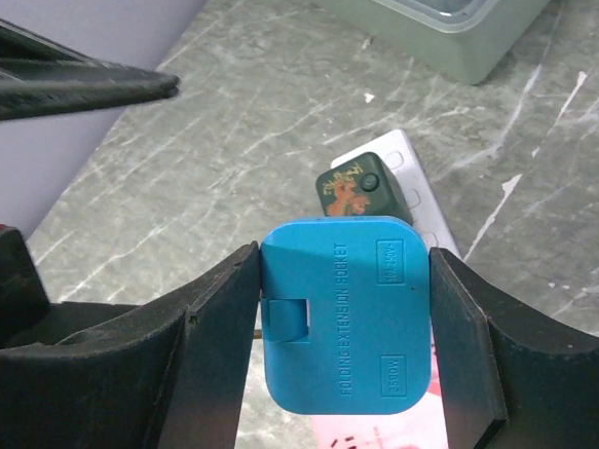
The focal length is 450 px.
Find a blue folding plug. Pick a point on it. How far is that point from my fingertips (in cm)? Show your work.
Where the fingertips would meet: at (348, 256), depth ~ 14.9 cm
Blue folding plug: at (343, 264), depth ~ 14.0 cm
Forward = object depth - fingertip depth = 14.0 - 14.9 = -0.9 cm
Right of the fingertips ~ -0.1 cm
Down from the fingertips ~ 0.1 cm
Distance = sqrt(forward**2 + right**2 + down**2) = sqrt((-0.9)**2 + (-0.1)**2 + 0.1**2) = 0.9 cm
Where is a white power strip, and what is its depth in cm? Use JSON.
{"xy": [391, 146], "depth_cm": 41.3}
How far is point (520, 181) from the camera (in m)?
0.393
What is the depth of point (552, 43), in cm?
42.4
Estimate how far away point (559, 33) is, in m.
0.425
